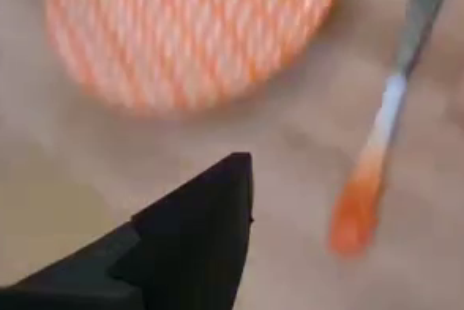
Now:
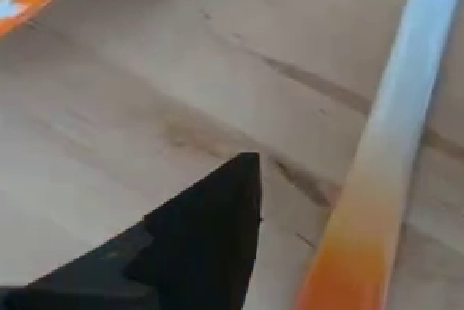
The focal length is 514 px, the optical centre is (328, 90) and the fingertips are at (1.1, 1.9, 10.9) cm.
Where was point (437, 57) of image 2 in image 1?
[398, 103]
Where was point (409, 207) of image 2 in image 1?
[385, 165]
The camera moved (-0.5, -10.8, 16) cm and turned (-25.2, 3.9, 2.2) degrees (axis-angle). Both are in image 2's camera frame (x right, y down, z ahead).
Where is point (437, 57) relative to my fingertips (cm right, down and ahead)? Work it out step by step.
In image 1: (398, 103)
Lens distortion: small
With the camera's turn undone = (398, 103) rotated by (25.2, -3.9, -2.2) degrees = (363, -138)
Shift in y = -138 - 57 = -195 px
Pixels from centre = -138 - 90 = -228 px
Depth = (focal length · move down - pixels from centre · move ahead) / shift = (514 · (-10.8) - (-228) · 16) / (-195) = (-5551.2 - (-3648)) / (-195) = -1903.2 / (-195) = 9.8 cm
Right of the camera = (x - centre x) · depth / focal length = (437 - 328) · 9.8 / 514 = 2.1 cm
Down from the camera = (y - centre y) · depth / focal length = (57 - 90) · 9.8 / 514 = -0.6 cm
Offset = (right, down, depth) - fingertips = (2.1, -0.6, 9.8) - (1.1, 1.9, 10.9) = (1.0, -2.5, -1.1) cm
Between the fingers? no
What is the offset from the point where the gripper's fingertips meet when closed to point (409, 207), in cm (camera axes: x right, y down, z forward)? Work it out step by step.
In image 1: (385, 165)
Lens distortion: small
With the camera's turn undone = (385, 165) rotated by (25.2, -3.9, -2.2) degrees = (349, -68)
Shift in y = -68 - 207 = -275 px
Pixels from centre = -68 - 90 = -158 px
Depth = (focal length · move down - pixels from centre · move ahead) / shift = (514 · (-10.8) - (-158) · 16) / (-275) = (-5551.2 - (-2528)) / (-275) = -3023.2 / (-275) = 11.0 cm
Right of the camera = (x - centre x) · depth / focal length = (409 - 328) · 11.0 / 514 = 1.7 cm
Down from the camera = (y - centre y) · depth / focal length = (207 - 90) · 11.0 / 514 = 2.5 cm
Offset = (right, down, depth) - fingertips = (1.7, 2.5, 11.0) - (1.1, 1.9, 10.9) = (0.6, 0.6, 0.1) cm
Between the fingers? yes
